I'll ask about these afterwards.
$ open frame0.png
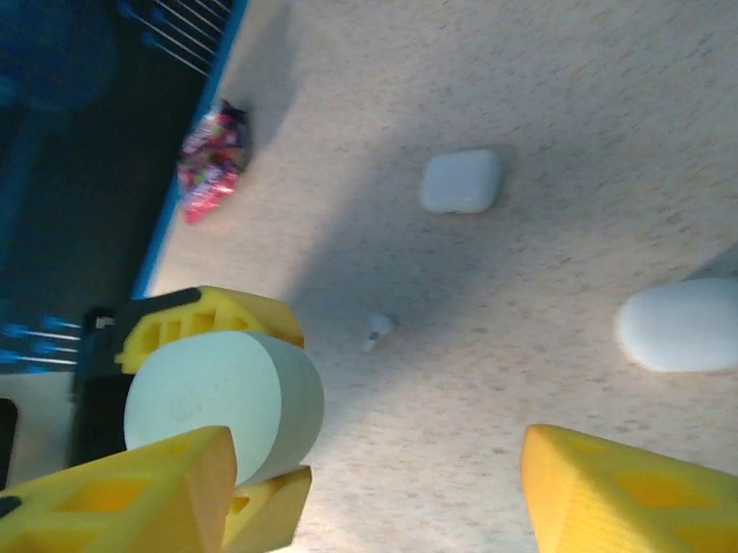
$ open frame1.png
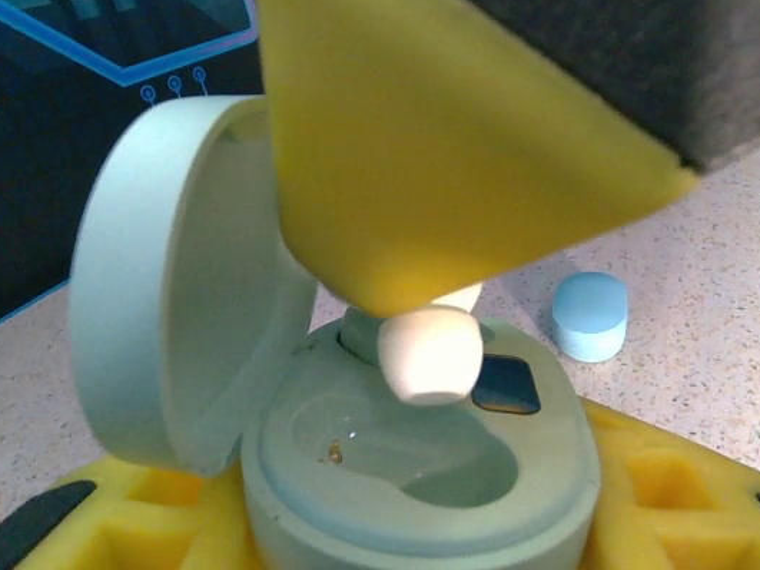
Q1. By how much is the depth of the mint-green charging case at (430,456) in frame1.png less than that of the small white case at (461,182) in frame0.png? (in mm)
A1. 251 millimeters

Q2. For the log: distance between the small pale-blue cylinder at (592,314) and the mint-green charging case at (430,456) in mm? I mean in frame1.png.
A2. 262 millimeters

